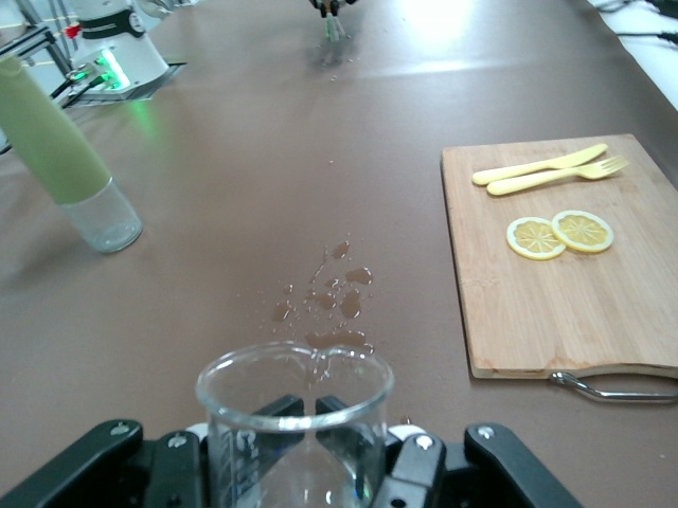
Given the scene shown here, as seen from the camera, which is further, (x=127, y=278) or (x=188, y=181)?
(x=188, y=181)

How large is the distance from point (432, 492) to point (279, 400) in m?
0.066

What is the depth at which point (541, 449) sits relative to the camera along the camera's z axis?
0.301 metres

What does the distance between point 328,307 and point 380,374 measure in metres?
0.151

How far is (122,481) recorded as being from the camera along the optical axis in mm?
97

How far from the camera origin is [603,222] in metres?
0.416

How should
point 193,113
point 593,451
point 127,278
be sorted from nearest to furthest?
point 593,451, point 127,278, point 193,113

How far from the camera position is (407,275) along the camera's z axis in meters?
0.436

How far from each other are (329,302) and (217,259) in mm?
161

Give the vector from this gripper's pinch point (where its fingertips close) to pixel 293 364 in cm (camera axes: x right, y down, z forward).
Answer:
(-3.2, 3.8, 20.4)

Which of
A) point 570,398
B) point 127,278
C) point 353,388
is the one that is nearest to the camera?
point 353,388

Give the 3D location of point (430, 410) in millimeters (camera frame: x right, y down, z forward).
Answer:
(73, 126, 334)

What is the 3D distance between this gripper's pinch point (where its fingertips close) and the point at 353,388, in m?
0.104

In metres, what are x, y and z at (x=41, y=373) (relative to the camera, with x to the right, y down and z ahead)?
(-0.309, 0.121, 0.419)

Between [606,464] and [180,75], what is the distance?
1041mm

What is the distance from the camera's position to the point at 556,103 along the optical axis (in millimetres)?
626

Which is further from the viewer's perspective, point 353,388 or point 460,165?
point 460,165

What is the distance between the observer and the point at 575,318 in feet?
1.152

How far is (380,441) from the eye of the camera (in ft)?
0.373

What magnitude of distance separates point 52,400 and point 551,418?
1.478ft

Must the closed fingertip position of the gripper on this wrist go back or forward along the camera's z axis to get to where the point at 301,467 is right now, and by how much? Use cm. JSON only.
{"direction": "back", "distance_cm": 5.9}

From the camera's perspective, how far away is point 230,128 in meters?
0.731

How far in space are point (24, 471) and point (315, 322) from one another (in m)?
0.279

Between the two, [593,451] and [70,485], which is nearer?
[70,485]

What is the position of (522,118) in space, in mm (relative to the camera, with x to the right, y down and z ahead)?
(272, -208, 612)

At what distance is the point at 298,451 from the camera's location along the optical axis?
10.5 centimetres

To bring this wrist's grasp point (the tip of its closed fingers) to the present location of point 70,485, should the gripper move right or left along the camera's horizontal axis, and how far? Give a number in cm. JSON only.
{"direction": "left", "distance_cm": 4.5}
